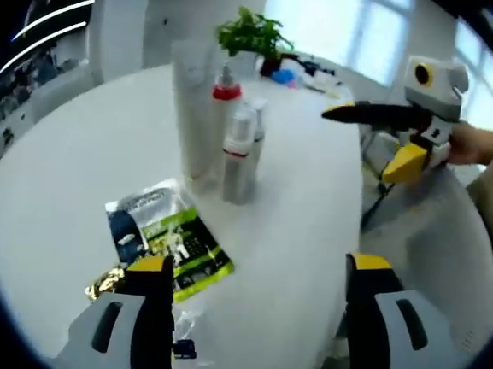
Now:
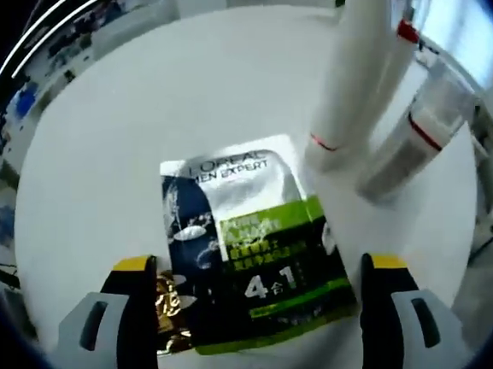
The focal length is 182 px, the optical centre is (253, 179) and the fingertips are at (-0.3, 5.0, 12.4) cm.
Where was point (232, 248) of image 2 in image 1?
[150, 242]
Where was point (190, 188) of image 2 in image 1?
[123, 215]
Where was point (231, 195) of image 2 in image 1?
[146, 214]
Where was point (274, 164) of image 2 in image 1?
[168, 194]
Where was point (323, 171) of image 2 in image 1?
[201, 193]
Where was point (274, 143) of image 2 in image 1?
[167, 183]
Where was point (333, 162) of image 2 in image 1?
[205, 186]
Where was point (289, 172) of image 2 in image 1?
[176, 197]
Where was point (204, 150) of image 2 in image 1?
[128, 193]
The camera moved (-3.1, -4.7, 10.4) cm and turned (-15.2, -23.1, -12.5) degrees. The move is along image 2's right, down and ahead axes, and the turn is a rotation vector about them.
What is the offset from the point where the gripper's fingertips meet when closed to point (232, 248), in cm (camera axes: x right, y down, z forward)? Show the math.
Match in image 1: (150, 242)
Lens distortion: too large to triangulate
Depth ≈ 11.6 cm
Right of the camera ≈ -1.4 cm
Down from the camera ≈ 4.6 cm
From the fingertips = (right, down, depth) − fingertips = (-1.4, 4.6, 11.6) − (-0.3, 5.0, 12.4) = (-1.1, -0.4, -0.8) cm
Would the fingertips close on that exact spot? yes
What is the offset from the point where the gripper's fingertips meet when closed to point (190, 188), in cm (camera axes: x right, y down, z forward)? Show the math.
Match in image 1: (123, 215)
Lens distortion: too large to triangulate
Depth ≈ 13.9 cm
Right of the camera ≈ -5.0 cm
Down from the camera ≈ 0.7 cm
From the fingertips = (right, down, depth) − fingertips = (-5.0, 0.7, 13.9) − (-0.3, 5.0, 12.4) = (-4.7, -4.3, 1.5) cm
Would the fingertips close on that exact spot? no
